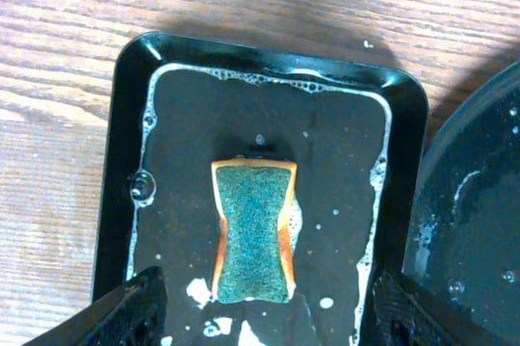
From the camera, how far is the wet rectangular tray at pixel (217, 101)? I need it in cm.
Depth: 21.4 centimetres.
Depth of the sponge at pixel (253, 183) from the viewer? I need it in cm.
19.2 centimetres, roughly.
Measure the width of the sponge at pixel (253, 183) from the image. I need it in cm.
Approximately 4.3 centimetres.
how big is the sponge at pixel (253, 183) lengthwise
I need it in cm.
I'd say 8.7 centimetres.
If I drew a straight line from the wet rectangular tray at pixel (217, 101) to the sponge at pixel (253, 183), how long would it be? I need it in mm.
My estimate is 65 millimetres.
